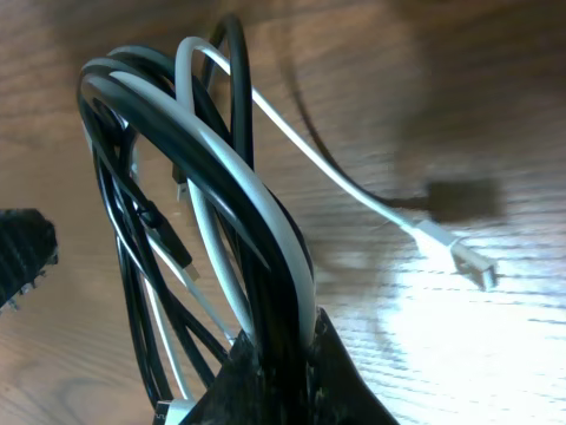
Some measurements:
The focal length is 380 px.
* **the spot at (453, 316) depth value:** 5.5 in.
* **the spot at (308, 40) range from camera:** 5.5 in.
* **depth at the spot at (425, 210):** 5.3 in.
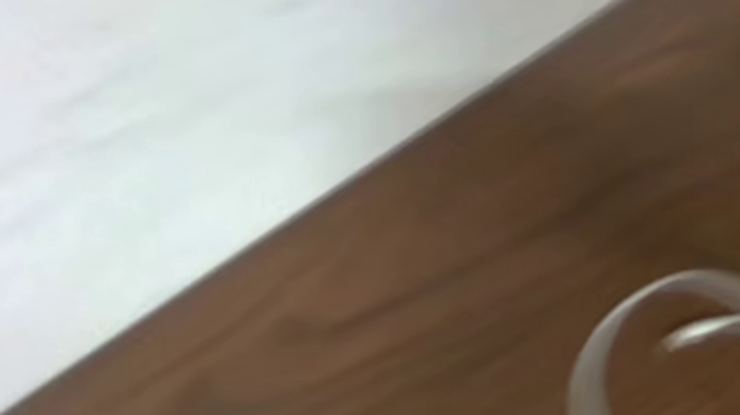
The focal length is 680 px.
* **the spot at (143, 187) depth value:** 15.6 in.
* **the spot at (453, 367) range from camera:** 14.4 in.
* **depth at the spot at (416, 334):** 15.2 in.
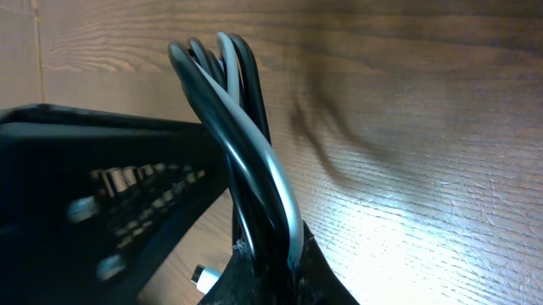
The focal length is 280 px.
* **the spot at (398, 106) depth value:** 7.0 in.
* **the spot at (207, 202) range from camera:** 4.4 in.
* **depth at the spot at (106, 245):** 3.3 in.
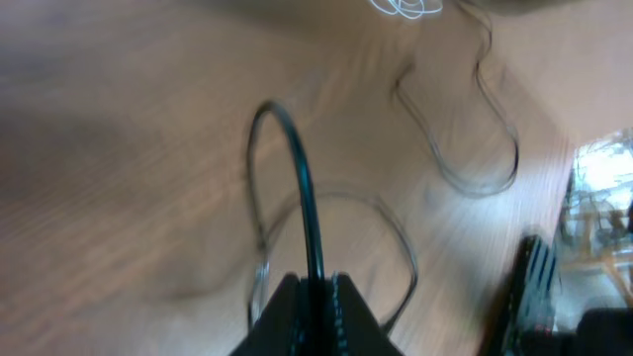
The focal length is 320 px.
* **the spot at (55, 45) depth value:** 12.4 in.
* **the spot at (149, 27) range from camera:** 14.5 in.
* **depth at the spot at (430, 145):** 20.5 in.
